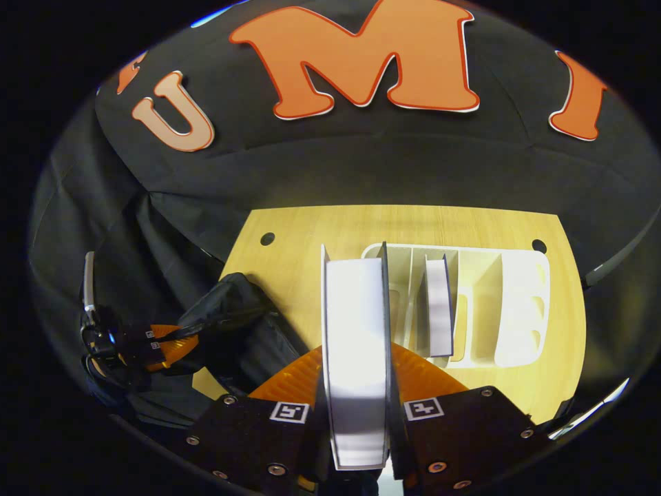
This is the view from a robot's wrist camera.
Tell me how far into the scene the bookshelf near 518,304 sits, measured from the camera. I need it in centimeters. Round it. 27 centimeters
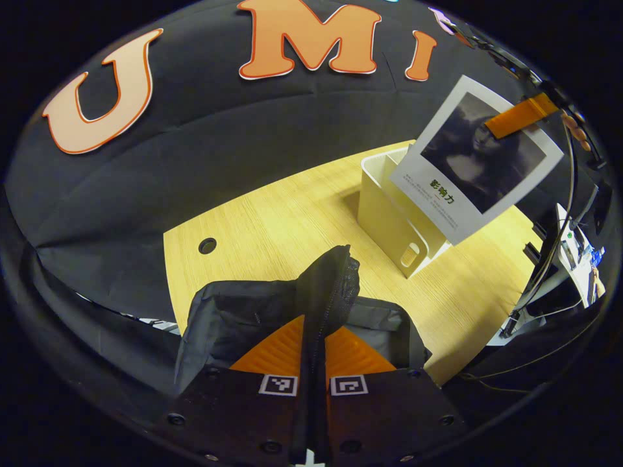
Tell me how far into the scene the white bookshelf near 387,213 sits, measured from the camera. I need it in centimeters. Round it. 40 centimeters
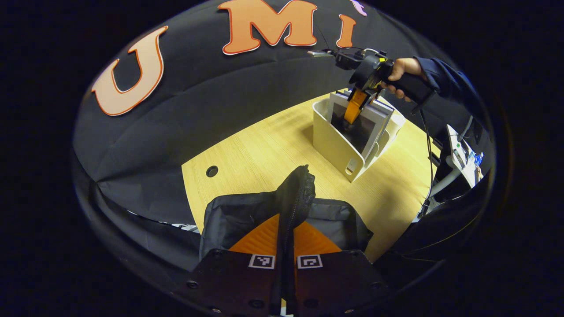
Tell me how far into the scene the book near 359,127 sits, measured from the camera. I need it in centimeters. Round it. 31 centimeters
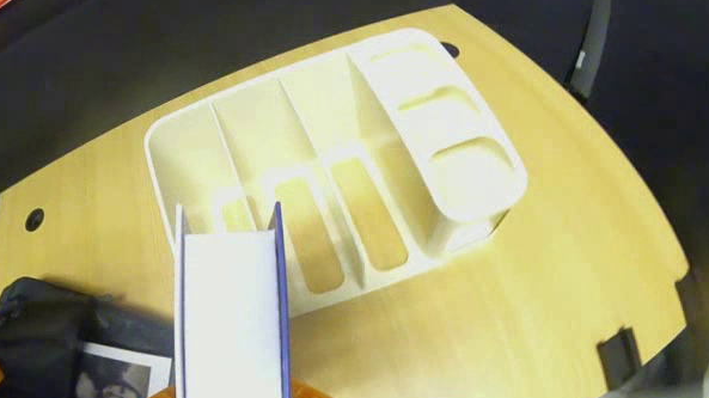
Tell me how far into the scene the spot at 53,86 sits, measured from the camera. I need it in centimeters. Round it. 46 centimeters
